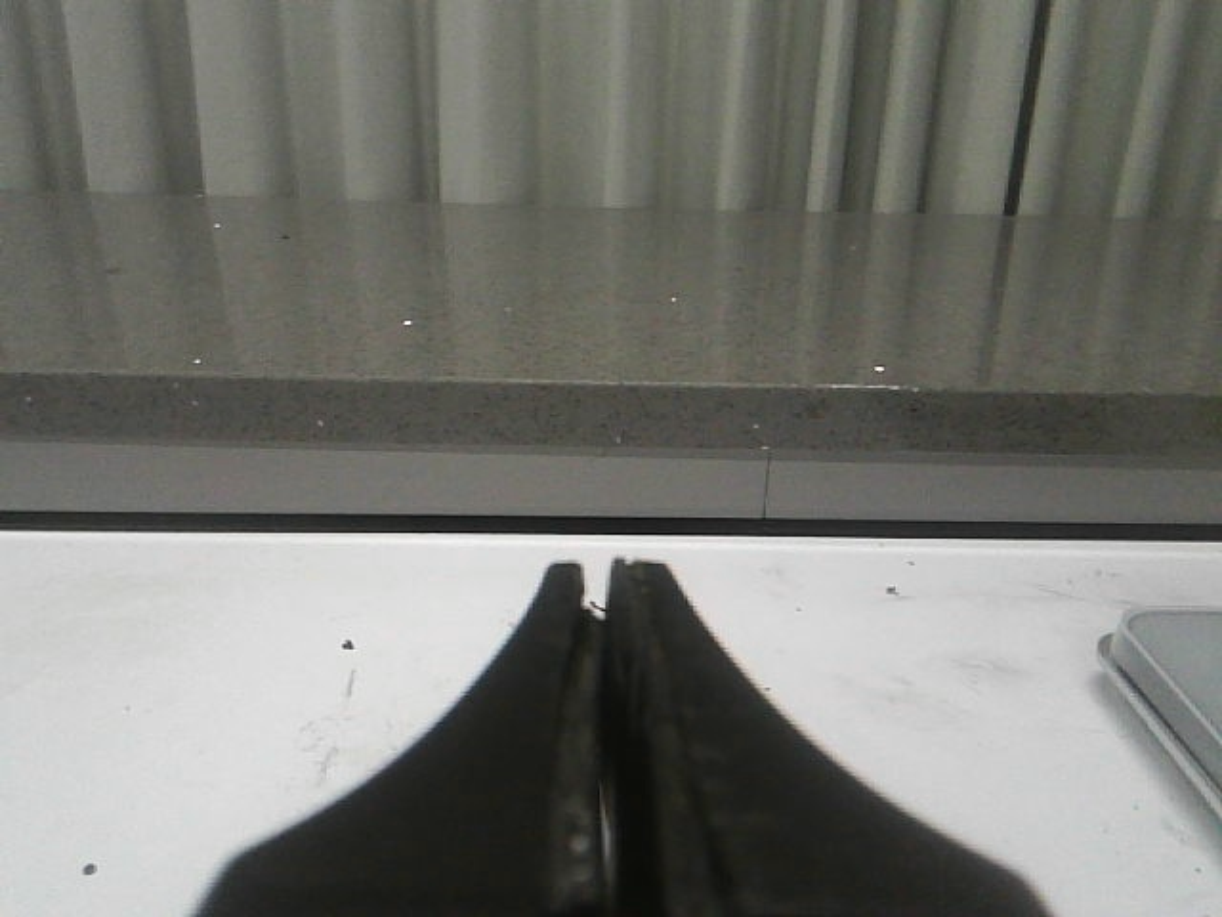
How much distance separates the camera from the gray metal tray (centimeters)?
About 38.5 cm.
